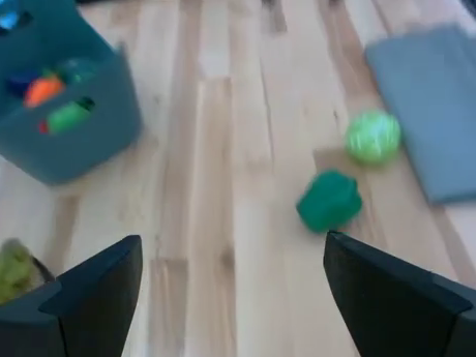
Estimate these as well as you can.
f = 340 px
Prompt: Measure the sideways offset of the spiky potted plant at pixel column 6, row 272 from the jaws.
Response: left by 162 millimeters

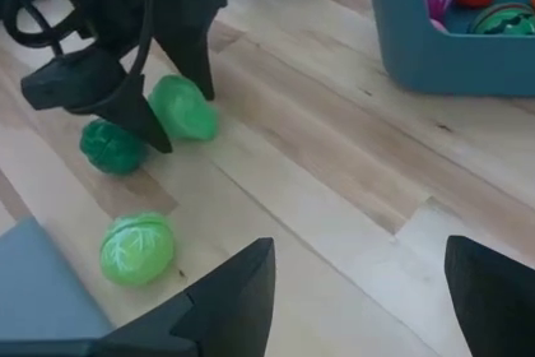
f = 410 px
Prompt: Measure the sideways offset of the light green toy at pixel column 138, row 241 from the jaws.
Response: left by 132 millimeters

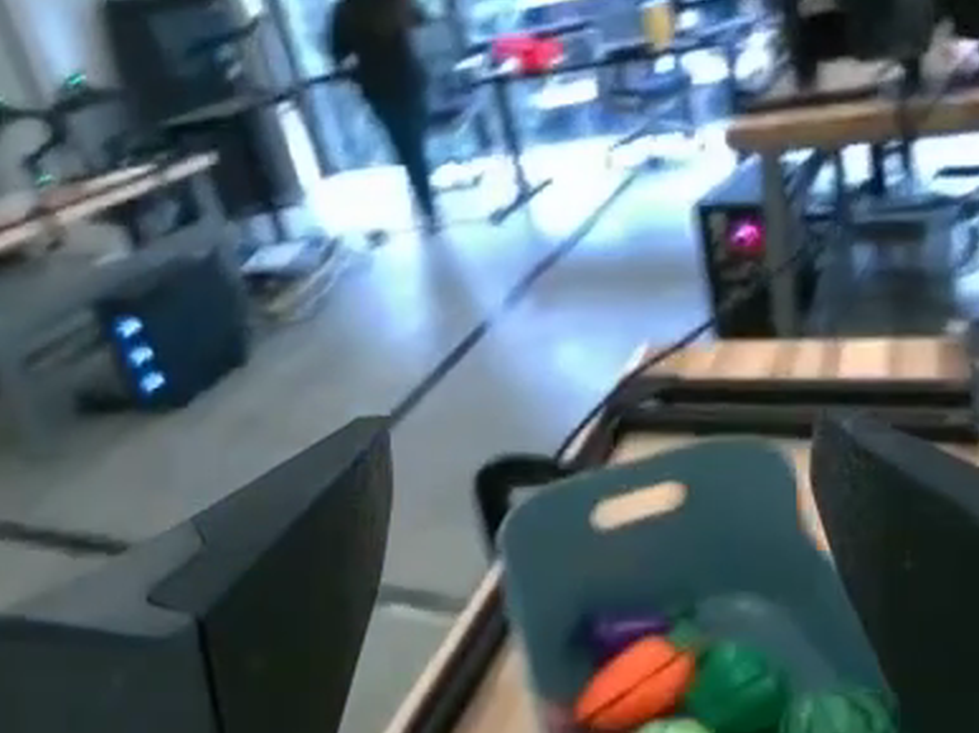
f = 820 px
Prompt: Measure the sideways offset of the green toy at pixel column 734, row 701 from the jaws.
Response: right by 106 millimeters

